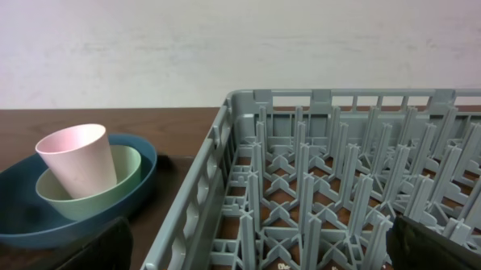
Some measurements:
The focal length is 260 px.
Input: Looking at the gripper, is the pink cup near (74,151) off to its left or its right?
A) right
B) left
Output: B
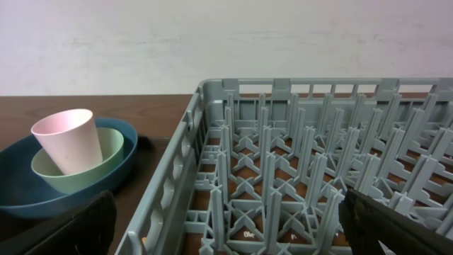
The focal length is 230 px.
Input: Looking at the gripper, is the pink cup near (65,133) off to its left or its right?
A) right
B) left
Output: B
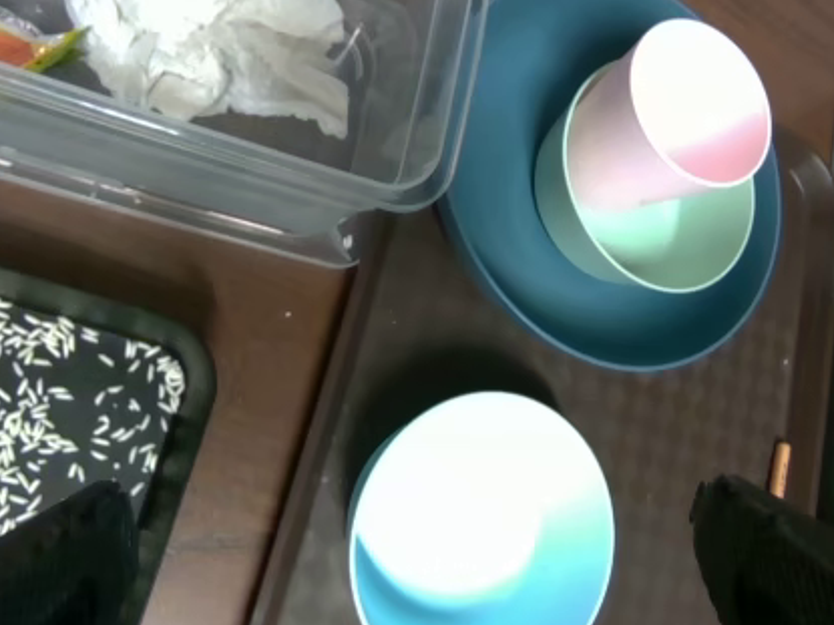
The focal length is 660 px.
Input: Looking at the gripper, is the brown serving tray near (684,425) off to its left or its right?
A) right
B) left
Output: A
